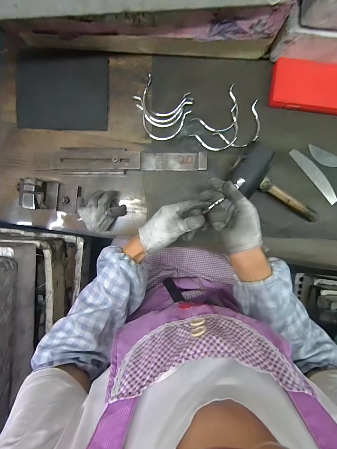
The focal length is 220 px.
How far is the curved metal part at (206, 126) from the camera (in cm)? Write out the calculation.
Endpoints: (191, 121), (234, 84)
True span ≈ 12.8 cm
Span in the image = √((234 - 191)² + (121 - 84)²) = 57 px
Distance = focal length · true span / span in the image = 220 · 12.8 / 57 = 49.4 cm
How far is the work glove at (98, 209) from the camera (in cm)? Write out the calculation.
Endpoints: (83, 222), (117, 192)
True span ≈ 10.2 cm
Span in the image = √((117 - 83)² + (222 - 192)²) = 45 px
Distance = focal length · true span / span in the image = 220 · 10.2 / 45 = 49.9 cm
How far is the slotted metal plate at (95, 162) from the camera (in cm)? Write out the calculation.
Endpoints: (51, 160), (140, 160)
True span ≈ 20.2 cm
Span in the image = 140 - 51 = 89 px
Distance = focal length · true span / span in the image = 220 · 20.2 / 89 = 49.9 cm
